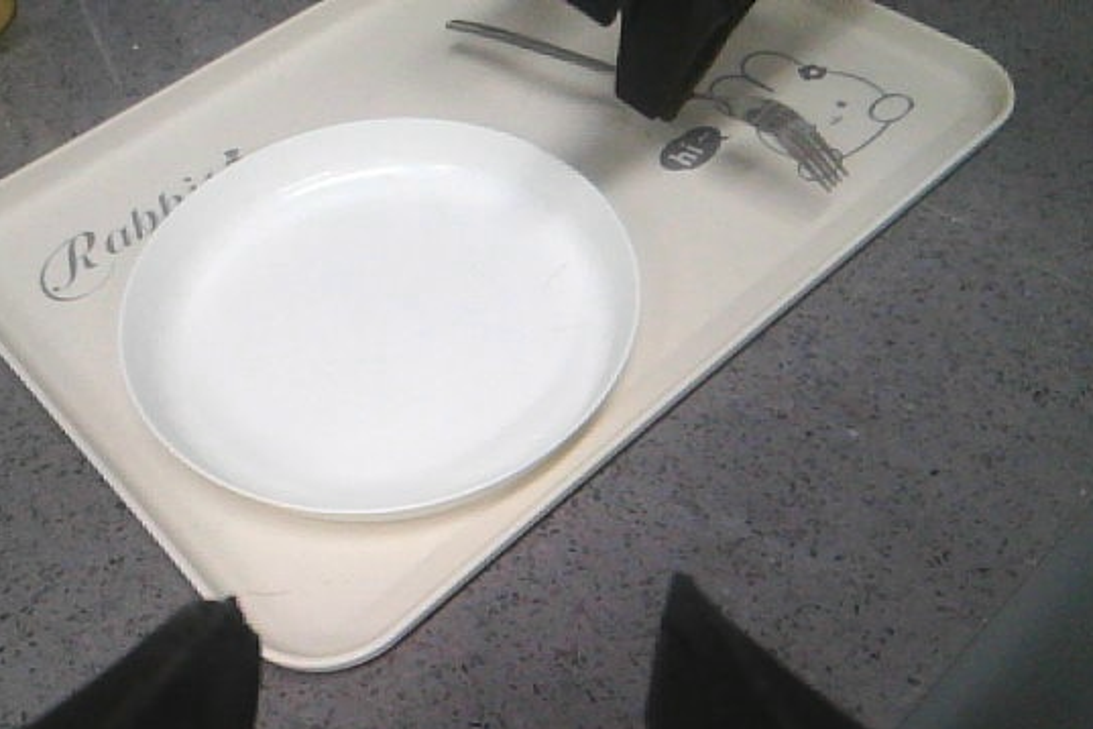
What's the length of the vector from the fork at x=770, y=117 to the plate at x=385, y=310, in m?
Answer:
Best guess: 0.185 m.
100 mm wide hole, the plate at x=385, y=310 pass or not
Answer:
nope
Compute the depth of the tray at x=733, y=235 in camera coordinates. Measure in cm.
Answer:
The tray at x=733, y=235 sits about 38.3 cm away.
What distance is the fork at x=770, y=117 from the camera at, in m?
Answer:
It's about 0.417 m away.
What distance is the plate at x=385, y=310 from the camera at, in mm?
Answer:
The plate at x=385, y=310 sits about 370 mm away.
